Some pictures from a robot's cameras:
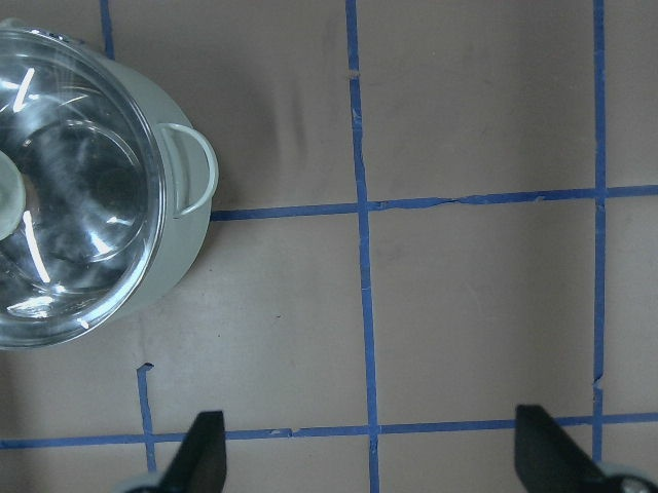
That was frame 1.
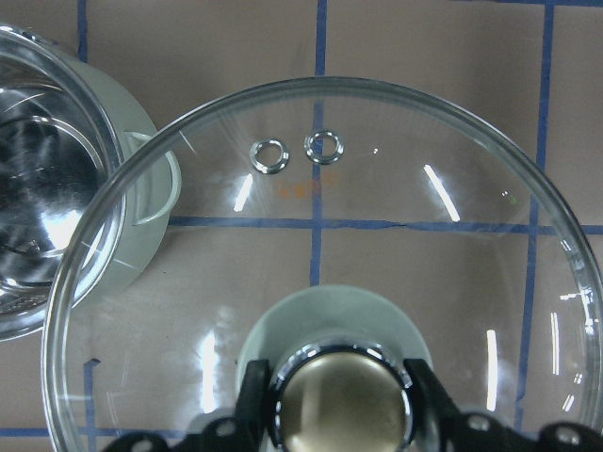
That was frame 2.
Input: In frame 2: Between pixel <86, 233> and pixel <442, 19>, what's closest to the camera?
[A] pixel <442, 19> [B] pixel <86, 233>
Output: [B] pixel <86, 233>
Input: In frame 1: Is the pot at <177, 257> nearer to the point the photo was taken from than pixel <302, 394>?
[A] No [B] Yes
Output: [B] Yes
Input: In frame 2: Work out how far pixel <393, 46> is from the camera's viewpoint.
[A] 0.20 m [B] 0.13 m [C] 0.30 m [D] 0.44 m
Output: [D] 0.44 m
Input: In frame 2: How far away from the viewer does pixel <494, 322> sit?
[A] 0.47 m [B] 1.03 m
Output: [A] 0.47 m
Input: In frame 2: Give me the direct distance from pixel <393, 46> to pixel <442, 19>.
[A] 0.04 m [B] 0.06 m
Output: [B] 0.06 m
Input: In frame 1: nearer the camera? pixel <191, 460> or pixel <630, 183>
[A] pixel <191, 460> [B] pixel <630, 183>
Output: [A] pixel <191, 460>
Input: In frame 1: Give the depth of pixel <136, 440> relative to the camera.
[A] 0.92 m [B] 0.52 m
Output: [B] 0.52 m
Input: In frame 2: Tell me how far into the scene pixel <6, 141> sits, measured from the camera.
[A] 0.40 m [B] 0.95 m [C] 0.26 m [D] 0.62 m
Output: [A] 0.40 m
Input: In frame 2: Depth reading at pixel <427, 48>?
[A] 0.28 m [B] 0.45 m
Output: [B] 0.45 m
